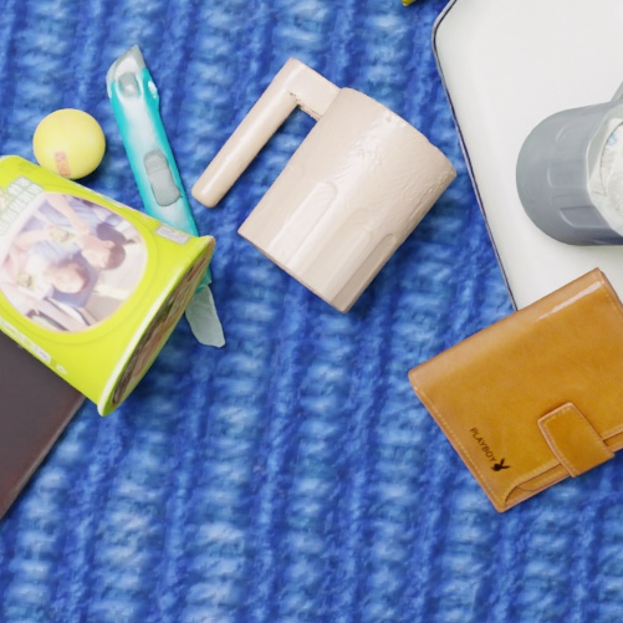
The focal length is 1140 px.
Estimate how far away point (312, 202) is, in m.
0.619
